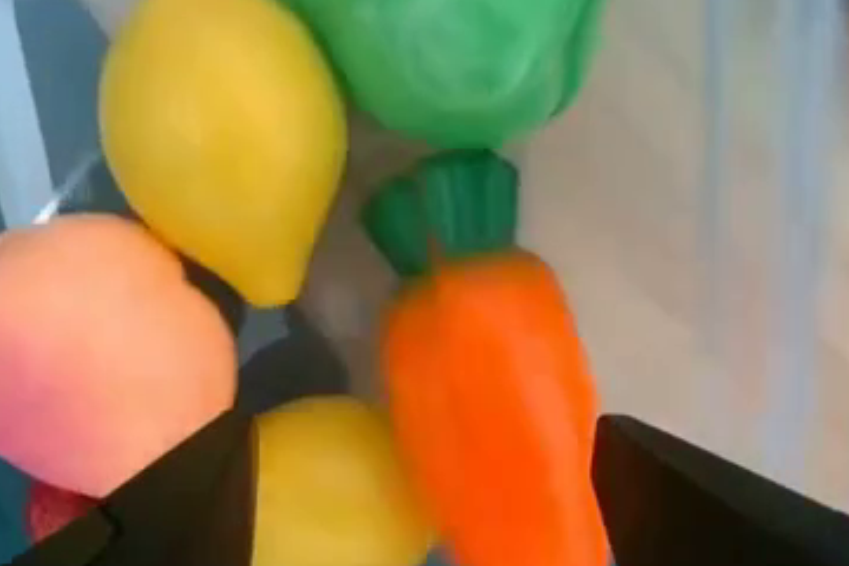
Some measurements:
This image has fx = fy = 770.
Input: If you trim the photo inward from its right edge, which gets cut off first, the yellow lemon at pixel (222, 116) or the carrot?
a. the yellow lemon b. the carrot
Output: b
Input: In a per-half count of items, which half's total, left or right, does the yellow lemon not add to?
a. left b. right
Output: b
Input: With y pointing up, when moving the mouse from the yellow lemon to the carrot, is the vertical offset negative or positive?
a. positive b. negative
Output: b
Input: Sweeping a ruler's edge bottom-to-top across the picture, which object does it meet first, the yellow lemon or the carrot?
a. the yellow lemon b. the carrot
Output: b
